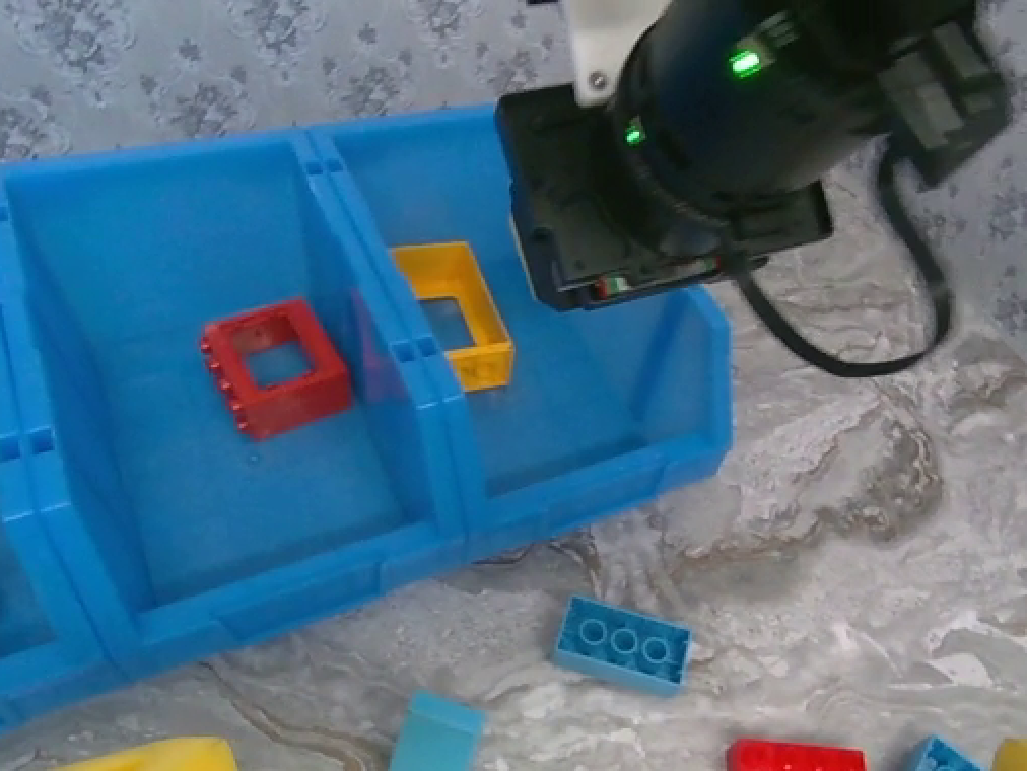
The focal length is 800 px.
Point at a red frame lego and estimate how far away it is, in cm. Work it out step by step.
Position in the image: (272, 410)
Edge pixels: (256, 309), (298, 426)
Span in the image = √((298 - 256)² + (426 - 309)²) = 124 px
Actual span ≈ 7.2 cm
Depth = focal length × actual span / span in the image = 800 × 7.2 / 124 = 46.5 cm
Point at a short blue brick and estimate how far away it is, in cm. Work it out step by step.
Position in the image: (620, 646)
Edge pixels: (560, 629), (685, 665)
Span in the image = √((685 - 560)² + (665 - 629)²) = 130 px
Actual span ≈ 6.4 cm
Depth = focal length × actual span / span in the image = 800 × 6.4 / 130 = 39.4 cm
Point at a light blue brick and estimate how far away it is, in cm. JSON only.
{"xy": [439, 737], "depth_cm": 32.9}
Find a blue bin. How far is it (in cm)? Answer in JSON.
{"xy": [37, 660], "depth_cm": 30.4}
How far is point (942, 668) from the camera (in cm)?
43.7
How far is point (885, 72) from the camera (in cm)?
15.4
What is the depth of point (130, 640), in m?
0.314
